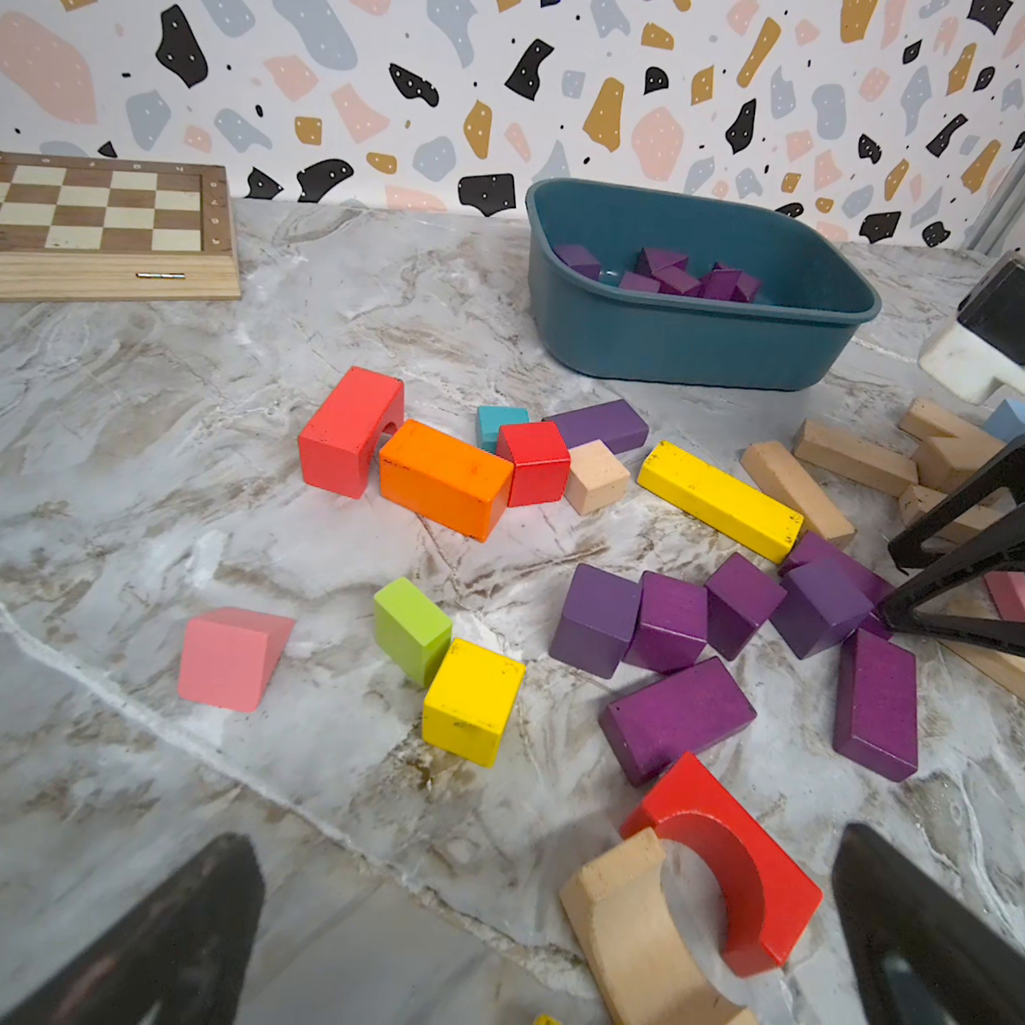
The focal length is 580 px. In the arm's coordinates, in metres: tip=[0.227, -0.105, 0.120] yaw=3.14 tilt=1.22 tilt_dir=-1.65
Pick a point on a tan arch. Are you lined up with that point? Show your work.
Tan arch: pixel (632, 931)
Going straight down, the gripper lands at: (477, 966)
Offset right in the image ≈ 0.046 m
Offset up in the image ≈ 0.007 m
Image right, in the arm's axes = (cos(yaw), sin(yaw)) = (cos(3.14), sin(3.14)) = (-1.000, 0.002)
Image up, in the arm's axes = (-sin(yaw), cos(yaw)) = (-0.002, -1.000)
Move = offset right × image right + offset up × image up = 0.046 × (-1.000, 0.002) + 0.007 × (-0.002, -1.000) = (-0.046, -0.007) m
Goal = tip + move = (0.227, -0.105) + (-0.046, -0.007) = (0.181, -0.112) m
Length of the move = √((-0.046)² + (-0.007)²) = 0.047 m
Lined up (within 0.02 m)? 0.047 ≥ 0.02, so no
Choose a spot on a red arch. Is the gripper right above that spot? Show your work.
Red arch: pixel (730, 862)
Going straight down, the gripper lands at: (477, 966)
Offset right in the image ≈ 0.081 m
Offset up in the image ≈ 0.026 m
Image right, in the arm's axes = (cos(yaw), sin(yaw)) = (cos(3.14), sin(3.14)) = (-1.000, 0.002)
Image up, in the arm's axes = (-sin(yaw), cos(yaw)) = (-0.002, -1.000)
Move = offset right × image right + offset up × image up = 0.081 × (-1.000, 0.002) + 0.026 × (-0.002, -1.000) = (-0.081, -0.026) m
Goal = tip + move = (0.227, -0.105) + (-0.081, -0.026) = (0.146, -0.131) m
Length of the move = √((-0.081)² + (-0.026)²) = 0.085 m
Lined up (within 0.02 m)? 0.085 ≥ 0.02, so no
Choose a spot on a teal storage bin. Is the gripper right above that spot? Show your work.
Teal storage bin: pixel (678, 346)
Going straight down, the gripper lands at: (477, 966)
Offset right in the image ≈ 0.103 m
Offset up in the image ≈ 0.303 m
Image right, in the arm's axes = (cos(yaw), sin(yaw)) = (cos(3.14), sin(3.14)) = (-1.000, 0.002)
Image up, in the arm's axes = (-sin(yaw), cos(yaw)) = (-0.002, -1.000)
Move = offset right × image right + offset up × image up = 0.103 × (-1.000, 0.002) + 0.303 × (-0.002, -1.000) = (-0.104, -0.303) m
Goal = tip + move = (0.227, -0.105) + (-0.104, -0.303) = (0.123, -0.408) m
Length of the move = √((-0.104)² + (-0.303)²) = 0.320 m
Lined up (within 0.02 m)? 0.320 ≥ 0.02, so no
